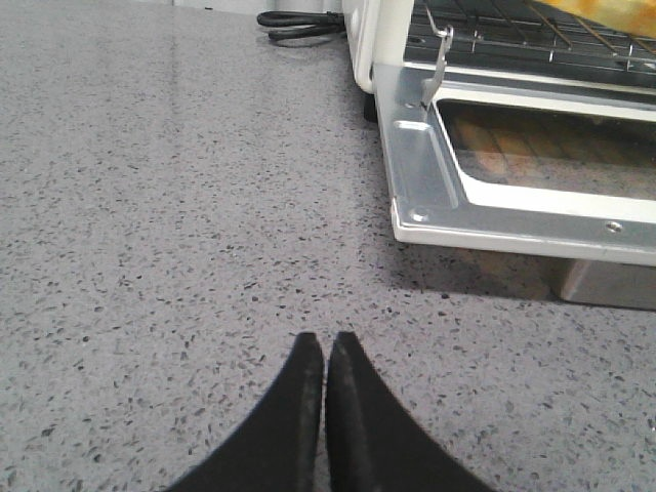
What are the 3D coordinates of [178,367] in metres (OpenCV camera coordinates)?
(-0.049, 0.046, 0.165)

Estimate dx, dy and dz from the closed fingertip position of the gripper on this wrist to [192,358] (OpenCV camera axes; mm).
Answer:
(-45, 11, 52)

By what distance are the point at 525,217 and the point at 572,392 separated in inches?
2.40

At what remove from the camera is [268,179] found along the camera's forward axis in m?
0.27

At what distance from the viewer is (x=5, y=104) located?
0.32 m

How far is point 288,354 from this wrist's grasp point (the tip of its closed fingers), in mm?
59

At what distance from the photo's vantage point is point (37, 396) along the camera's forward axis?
153 mm

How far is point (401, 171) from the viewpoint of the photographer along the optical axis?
204 millimetres

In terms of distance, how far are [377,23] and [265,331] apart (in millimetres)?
196

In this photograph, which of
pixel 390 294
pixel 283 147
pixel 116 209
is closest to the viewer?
pixel 390 294

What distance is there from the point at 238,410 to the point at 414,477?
10.2 cm

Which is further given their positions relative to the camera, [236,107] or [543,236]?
[236,107]

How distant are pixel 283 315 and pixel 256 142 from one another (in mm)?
143

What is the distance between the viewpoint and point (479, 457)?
14.8 centimetres

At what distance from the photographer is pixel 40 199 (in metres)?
0.23

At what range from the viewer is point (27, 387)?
0.507 feet

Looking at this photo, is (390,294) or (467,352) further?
(390,294)

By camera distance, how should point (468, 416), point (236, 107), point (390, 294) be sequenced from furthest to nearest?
point (236, 107) → point (390, 294) → point (468, 416)

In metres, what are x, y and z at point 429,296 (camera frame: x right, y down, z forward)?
(0.040, 0.028, 0.202)

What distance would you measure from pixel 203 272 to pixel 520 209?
12.5 cm

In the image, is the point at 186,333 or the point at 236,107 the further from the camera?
the point at 236,107

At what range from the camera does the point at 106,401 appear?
153 mm

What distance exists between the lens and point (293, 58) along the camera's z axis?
1.450 feet

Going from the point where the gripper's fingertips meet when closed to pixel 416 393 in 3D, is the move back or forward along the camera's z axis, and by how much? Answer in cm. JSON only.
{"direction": "forward", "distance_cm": 4.8}

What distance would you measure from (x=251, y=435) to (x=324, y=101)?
12.41 inches

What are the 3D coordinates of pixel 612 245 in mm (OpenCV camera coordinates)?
(99, 7, 177)

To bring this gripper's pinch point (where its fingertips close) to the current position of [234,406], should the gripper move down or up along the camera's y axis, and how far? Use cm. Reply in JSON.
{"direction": "down", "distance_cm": 2.2}
